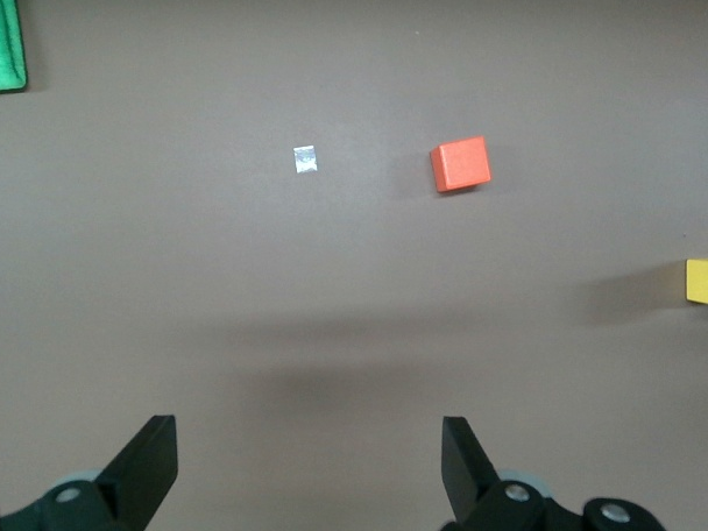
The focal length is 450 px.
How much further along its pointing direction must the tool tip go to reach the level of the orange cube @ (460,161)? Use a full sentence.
The approach depth from the fingertips to the orange cube @ (460,161) is about 335 millimeters.
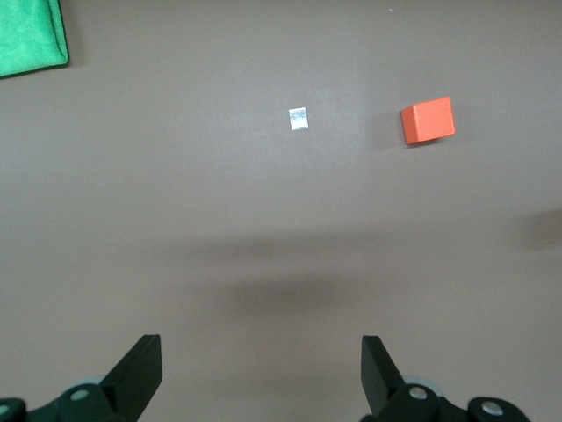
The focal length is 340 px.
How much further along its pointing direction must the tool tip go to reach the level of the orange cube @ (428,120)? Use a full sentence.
The approach depth from the fingertips to the orange cube @ (428,120) is about 295 millimeters.
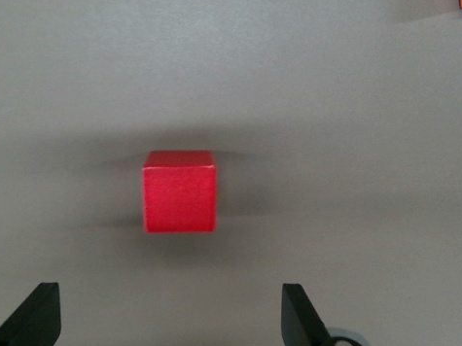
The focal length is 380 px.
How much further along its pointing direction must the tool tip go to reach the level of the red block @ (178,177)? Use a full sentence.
The approach depth from the fingertips to the red block @ (178,177) is about 88 millimeters.
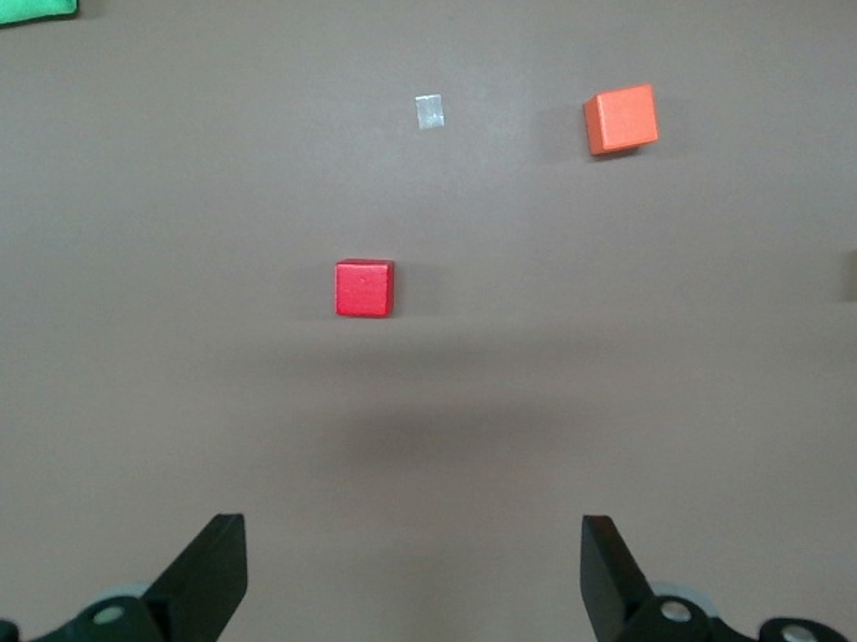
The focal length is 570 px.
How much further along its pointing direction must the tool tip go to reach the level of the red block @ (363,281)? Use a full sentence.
The approach depth from the fingertips to the red block @ (363,281) is about 361 millimeters.
